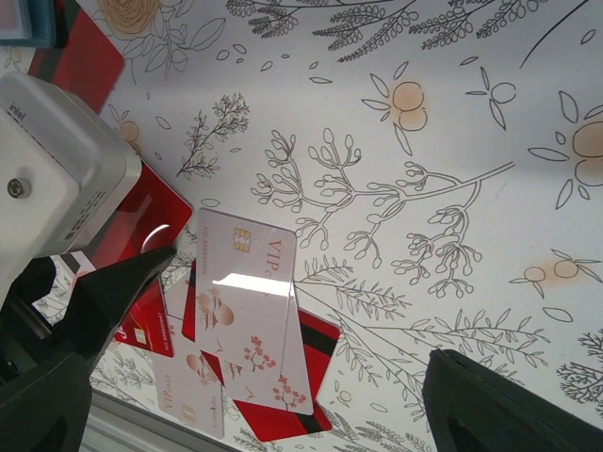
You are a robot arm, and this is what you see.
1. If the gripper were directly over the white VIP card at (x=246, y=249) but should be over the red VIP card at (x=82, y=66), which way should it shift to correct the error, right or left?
left
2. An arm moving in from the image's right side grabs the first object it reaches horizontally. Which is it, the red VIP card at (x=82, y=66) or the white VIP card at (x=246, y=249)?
the white VIP card
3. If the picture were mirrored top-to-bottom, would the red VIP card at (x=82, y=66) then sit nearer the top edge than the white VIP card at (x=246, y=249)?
no
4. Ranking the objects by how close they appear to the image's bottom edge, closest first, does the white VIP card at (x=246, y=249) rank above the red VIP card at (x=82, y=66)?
yes
